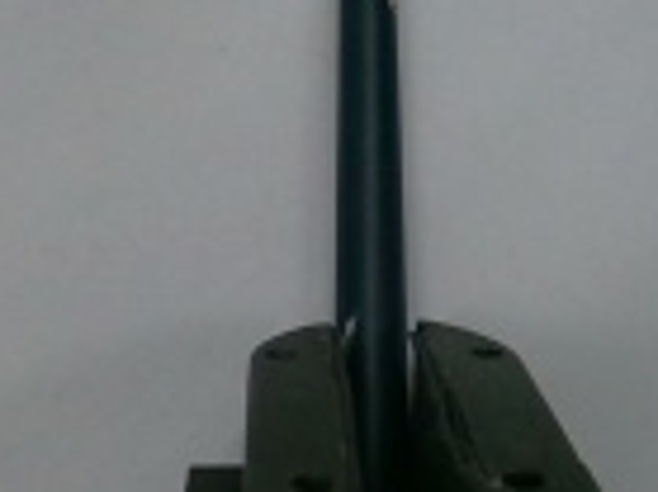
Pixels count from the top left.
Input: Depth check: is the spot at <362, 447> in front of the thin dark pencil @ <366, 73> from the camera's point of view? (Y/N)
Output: Y
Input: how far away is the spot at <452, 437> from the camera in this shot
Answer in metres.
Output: roughly 0.082 m
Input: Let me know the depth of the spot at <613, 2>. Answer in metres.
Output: roughly 0.123 m
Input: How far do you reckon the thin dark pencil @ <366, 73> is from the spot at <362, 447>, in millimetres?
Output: roughly 45 mm
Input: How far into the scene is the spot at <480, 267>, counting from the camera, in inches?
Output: roughly 4.6 in
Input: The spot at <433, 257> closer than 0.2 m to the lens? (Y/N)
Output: Y
